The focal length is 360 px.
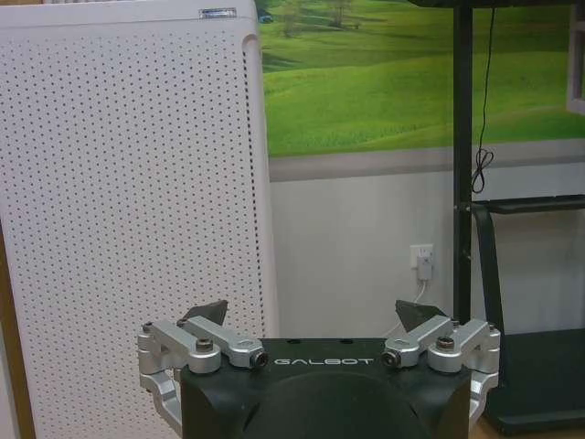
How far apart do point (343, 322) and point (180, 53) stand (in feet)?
3.363

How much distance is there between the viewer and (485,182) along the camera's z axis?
1.272 metres

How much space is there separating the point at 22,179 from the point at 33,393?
1.539ft

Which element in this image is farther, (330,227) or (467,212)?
(330,227)

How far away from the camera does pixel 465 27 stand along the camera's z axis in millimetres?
1063

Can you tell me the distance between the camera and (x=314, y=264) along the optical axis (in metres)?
1.301

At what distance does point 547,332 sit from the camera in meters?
1.301

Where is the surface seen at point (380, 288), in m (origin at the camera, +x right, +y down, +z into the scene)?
(0.319, 0.234, 1.316)

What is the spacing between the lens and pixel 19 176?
28.35 inches

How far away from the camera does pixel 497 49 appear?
3.964 ft

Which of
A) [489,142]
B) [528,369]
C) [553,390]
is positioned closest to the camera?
[553,390]

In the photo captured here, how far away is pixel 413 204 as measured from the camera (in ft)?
4.185

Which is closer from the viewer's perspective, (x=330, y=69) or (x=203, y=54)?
(x=203, y=54)

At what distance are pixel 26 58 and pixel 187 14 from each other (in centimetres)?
32.3

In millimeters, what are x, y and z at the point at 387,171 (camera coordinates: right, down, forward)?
(328, -186, 1259)

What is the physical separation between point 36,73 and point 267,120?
2.219ft

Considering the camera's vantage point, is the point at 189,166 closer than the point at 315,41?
Yes

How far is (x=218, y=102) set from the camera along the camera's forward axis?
711mm

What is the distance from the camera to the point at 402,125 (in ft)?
4.065

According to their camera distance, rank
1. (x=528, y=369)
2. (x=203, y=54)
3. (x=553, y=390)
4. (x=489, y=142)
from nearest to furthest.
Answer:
(x=203, y=54) → (x=553, y=390) → (x=528, y=369) → (x=489, y=142)

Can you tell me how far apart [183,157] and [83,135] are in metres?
0.202

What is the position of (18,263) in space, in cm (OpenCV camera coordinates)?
(-57.4, 8.2, 74.5)

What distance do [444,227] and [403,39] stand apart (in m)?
0.661
